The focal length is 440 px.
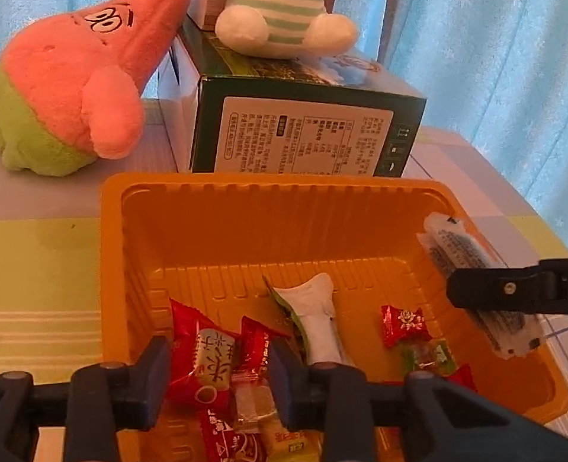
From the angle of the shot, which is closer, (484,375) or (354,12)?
(484,375)

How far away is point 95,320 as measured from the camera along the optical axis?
0.263 metres

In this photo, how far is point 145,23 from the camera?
36.3 cm

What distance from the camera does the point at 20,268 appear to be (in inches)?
10.86

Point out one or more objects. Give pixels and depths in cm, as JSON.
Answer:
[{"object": "dark green box", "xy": [304, 124], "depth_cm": 34.5}, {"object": "pink starfish plush", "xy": [91, 77], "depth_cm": 32.3}, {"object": "orange plastic tray", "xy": [233, 201], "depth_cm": 29.3}]

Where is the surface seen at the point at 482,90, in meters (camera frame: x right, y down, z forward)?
(0.349, -0.239, 0.685)

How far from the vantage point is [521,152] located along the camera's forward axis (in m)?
0.753

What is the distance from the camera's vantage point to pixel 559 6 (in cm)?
58.7

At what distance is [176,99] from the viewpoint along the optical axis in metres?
0.398

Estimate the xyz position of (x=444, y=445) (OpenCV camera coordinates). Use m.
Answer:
(0.029, 0.036, 0.066)

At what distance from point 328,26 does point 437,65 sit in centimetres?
44.7

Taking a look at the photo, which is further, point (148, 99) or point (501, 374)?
point (148, 99)

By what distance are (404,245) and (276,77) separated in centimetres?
17.3

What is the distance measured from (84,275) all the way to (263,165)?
0.538 feet

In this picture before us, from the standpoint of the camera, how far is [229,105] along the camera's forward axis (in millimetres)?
315

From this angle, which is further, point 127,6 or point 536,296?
point 127,6

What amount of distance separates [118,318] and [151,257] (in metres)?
0.101

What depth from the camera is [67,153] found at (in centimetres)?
34.0
